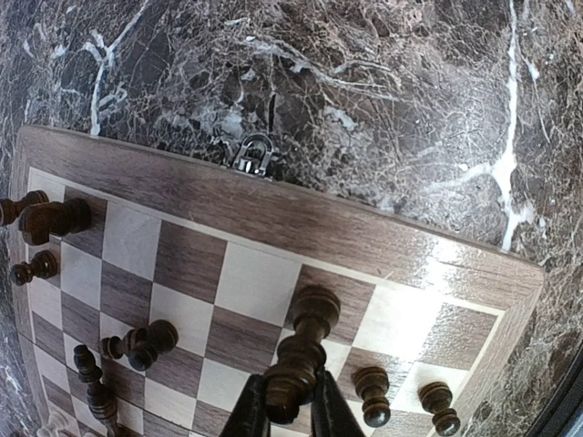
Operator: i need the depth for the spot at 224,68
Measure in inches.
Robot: 5.3 inches
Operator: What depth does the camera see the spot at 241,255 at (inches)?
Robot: 4.8 inches
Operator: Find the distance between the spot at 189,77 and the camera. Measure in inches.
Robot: 5.4 inches
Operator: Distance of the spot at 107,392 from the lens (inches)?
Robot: 5.5 inches
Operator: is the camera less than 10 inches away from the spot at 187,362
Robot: Yes
